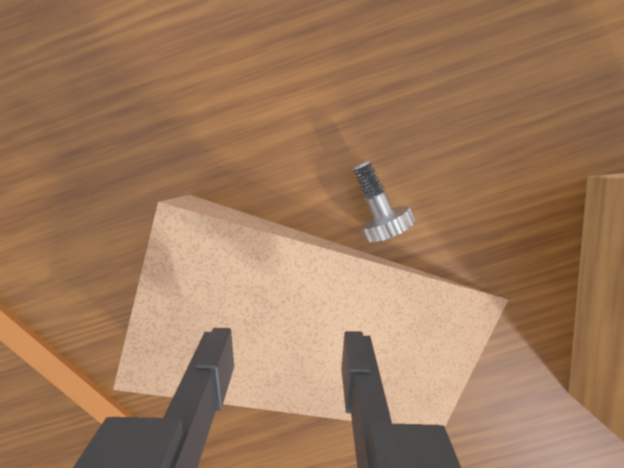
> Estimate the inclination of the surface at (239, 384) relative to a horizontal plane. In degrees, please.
11 degrees
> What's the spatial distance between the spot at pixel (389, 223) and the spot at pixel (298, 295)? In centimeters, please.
5.2 centimeters
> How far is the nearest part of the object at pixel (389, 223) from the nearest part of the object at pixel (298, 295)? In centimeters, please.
0.8 centimeters
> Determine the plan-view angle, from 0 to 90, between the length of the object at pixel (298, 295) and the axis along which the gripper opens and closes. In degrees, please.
17 degrees
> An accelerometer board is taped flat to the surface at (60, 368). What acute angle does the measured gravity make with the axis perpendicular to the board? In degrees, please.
1 degree
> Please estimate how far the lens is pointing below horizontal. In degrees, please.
78 degrees
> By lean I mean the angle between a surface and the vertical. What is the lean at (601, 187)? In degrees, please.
0 degrees
